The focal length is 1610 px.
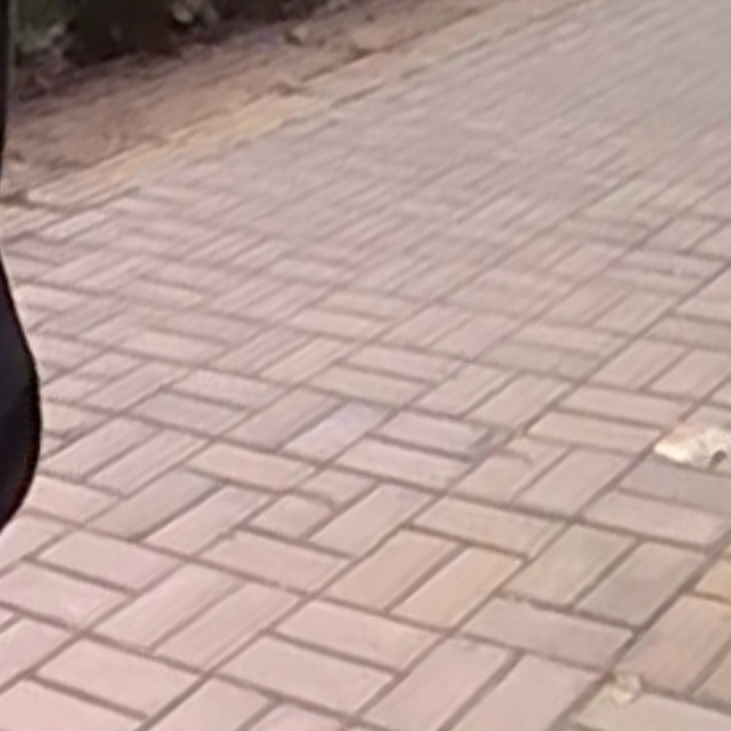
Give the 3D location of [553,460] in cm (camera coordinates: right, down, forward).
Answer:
(28.7, 14.4, 245.4)

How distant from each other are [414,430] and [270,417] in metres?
0.327

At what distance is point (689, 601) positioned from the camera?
1.993 metres

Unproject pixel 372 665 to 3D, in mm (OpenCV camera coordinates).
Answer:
(8, 356, 1890)

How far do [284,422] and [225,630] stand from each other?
27.99 inches

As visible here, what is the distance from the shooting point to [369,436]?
8.357 feet

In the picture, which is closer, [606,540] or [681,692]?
[681,692]

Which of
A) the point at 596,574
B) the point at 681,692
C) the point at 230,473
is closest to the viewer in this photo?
the point at 681,692

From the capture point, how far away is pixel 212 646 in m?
2.005

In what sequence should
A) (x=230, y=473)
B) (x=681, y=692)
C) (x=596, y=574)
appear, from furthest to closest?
(x=230, y=473) → (x=596, y=574) → (x=681, y=692)

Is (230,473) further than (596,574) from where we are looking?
Yes

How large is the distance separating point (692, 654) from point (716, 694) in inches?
4.24

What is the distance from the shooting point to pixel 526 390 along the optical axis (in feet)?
9.246

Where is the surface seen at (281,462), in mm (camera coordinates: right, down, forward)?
(-132, 153, 2527)

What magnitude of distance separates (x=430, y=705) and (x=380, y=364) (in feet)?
3.591

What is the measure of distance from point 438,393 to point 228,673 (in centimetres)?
84.3

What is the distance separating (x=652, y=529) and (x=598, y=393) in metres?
0.531

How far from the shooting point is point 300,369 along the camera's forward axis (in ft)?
9.695

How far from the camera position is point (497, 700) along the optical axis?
1.813m

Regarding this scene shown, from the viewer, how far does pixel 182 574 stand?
87.75 inches

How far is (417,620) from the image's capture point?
2.006 m

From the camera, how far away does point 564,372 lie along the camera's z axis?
2833 mm
